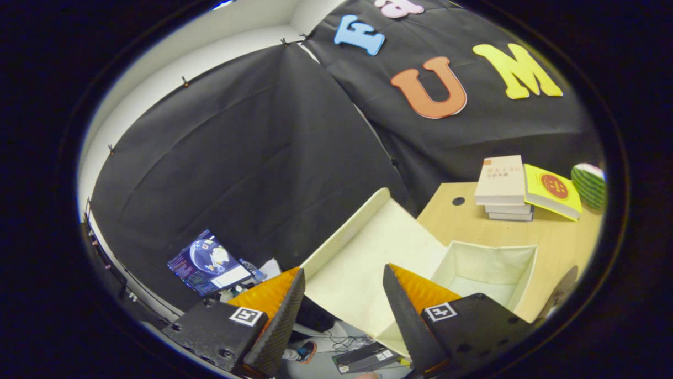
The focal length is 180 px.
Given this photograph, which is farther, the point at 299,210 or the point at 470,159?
the point at 299,210

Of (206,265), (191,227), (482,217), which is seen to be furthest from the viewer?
(191,227)

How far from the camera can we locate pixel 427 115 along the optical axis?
0.70m

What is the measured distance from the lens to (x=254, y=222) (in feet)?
2.80

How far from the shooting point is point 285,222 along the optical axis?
908 millimetres

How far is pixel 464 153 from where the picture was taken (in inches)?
26.51

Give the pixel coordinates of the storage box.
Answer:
(492,270)

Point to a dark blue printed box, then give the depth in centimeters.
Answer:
(208, 263), 58.6 centimeters

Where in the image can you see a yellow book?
(553,191)

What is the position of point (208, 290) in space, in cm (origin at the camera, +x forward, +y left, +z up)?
(58.7, 65.0, -56.0)

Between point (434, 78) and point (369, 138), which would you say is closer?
point (434, 78)

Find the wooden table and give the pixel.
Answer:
(556, 240)

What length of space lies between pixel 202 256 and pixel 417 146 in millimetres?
1193

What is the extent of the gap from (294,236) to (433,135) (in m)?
0.93

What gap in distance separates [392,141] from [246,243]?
1.04 m

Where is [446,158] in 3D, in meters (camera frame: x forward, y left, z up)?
(0.762, -0.535, 0.181)

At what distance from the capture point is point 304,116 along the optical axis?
849 millimetres

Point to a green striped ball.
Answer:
(589, 184)

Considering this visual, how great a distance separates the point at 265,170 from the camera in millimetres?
841

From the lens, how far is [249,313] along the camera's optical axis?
5.7 cm

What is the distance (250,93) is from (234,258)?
0.92 m

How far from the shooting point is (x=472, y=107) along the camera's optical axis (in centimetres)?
49.5
